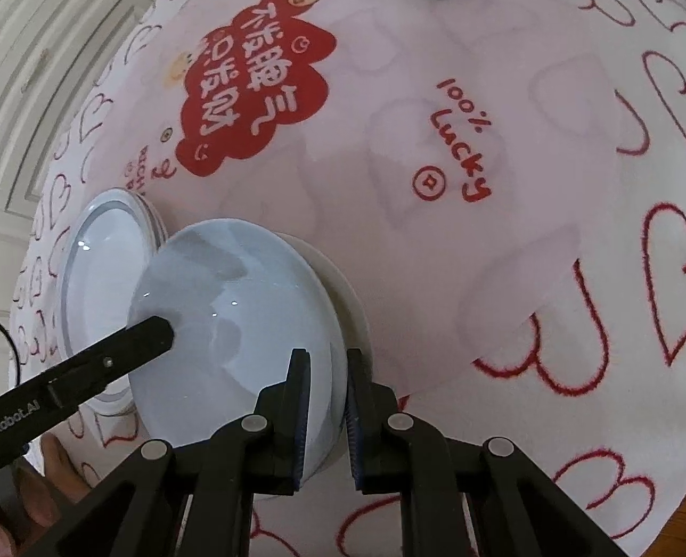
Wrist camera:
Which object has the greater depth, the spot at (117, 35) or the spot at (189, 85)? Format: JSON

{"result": "spot at (117, 35)"}

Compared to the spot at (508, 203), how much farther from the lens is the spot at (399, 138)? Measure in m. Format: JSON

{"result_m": 0.031}

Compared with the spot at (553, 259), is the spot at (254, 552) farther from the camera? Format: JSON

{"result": true}

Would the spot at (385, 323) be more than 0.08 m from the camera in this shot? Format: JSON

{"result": true}

